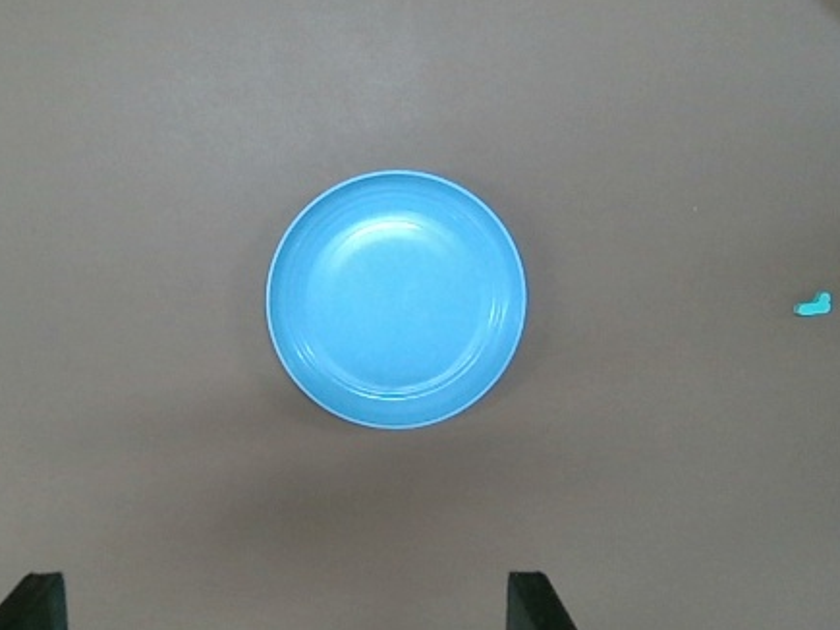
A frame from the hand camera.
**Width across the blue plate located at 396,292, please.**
approximately 19.7 centimeters

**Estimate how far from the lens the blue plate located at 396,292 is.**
approximately 58.5 centimeters

